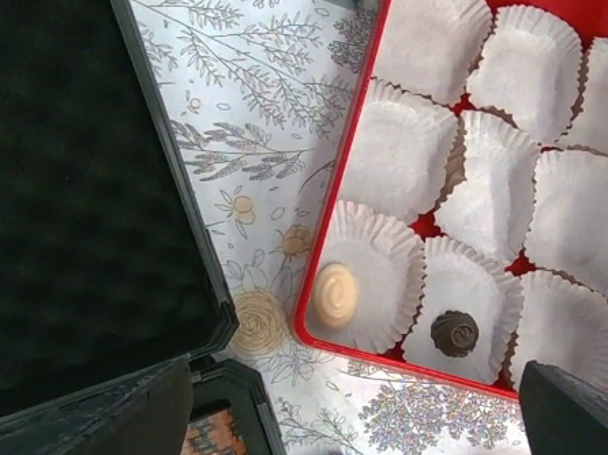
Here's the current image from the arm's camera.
If this photo were printed on clear film and viewed from the front, would the dark brown chocolate at (454, 333) be on the left or right of the pale tan chocolate at (337, 292)? Answer: right
For someone facing the camera, would it be right to tell them the dark brown chocolate at (454, 333) is on their right compared to the pale tan chocolate at (337, 292)? Answer: no
